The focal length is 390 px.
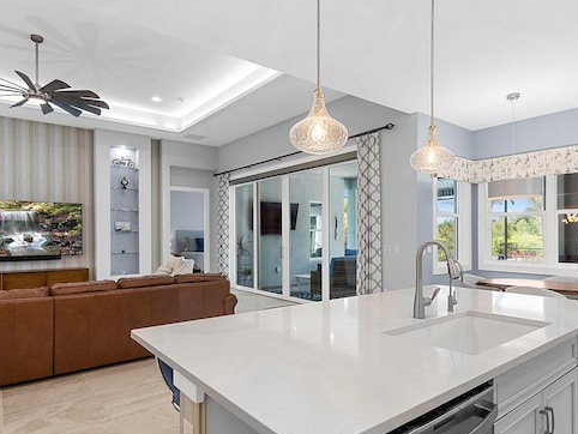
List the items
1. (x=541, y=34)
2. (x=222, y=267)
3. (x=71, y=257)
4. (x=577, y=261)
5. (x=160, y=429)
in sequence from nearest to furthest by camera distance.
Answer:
(x=160, y=429), (x=541, y=34), (x=577, y=261), (x=71, y=257), (x=222, y=267)

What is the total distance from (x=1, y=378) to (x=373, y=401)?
133 inches

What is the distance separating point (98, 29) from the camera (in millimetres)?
3992

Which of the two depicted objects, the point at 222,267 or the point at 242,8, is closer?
the point at 242,8

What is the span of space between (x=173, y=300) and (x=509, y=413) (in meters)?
3.26

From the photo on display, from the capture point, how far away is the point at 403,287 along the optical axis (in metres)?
4.58

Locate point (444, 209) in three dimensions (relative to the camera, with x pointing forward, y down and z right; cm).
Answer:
(523, -10, 214)

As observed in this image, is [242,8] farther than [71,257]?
No

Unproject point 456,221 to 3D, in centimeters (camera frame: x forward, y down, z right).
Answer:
(542, 7, 240)

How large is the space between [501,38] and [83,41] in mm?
3955

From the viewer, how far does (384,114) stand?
195 inches

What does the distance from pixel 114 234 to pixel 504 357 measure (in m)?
6.95

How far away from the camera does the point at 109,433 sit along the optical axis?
7.85 feet

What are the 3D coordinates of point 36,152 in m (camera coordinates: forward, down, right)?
(6.62, -1.00, -4.01)

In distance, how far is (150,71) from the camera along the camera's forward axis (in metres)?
5.02

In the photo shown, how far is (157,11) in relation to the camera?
2.70m

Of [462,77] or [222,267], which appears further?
[222,267]

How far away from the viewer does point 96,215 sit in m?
6.78

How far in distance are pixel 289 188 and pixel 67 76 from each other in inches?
133

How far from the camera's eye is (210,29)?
292 centimetres

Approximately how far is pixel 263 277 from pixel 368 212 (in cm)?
297

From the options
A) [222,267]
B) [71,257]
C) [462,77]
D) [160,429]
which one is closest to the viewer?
[160,429]

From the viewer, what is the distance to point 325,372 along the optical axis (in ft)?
3.49
